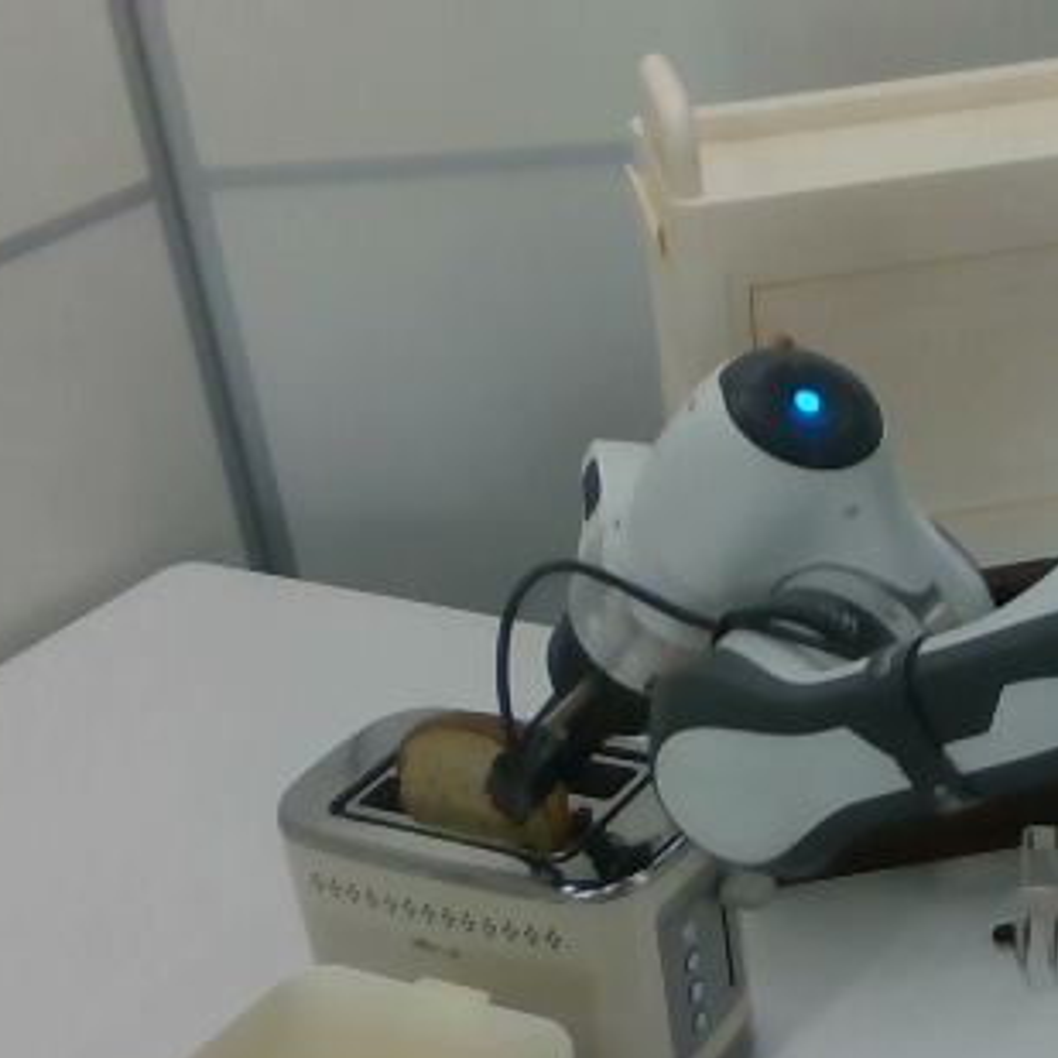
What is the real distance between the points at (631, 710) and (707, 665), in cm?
16.3
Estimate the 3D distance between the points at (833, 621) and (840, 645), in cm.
1.3
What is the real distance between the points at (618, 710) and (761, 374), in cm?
21.0
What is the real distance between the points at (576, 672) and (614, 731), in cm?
3.8
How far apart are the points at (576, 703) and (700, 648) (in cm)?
9.7
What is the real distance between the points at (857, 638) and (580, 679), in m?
0.20
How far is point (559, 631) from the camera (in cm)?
101.4
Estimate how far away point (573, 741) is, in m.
1.04
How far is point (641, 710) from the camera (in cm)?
100.6
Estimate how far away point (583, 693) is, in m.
1.01
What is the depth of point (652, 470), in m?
0.89
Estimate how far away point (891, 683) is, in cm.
77.3
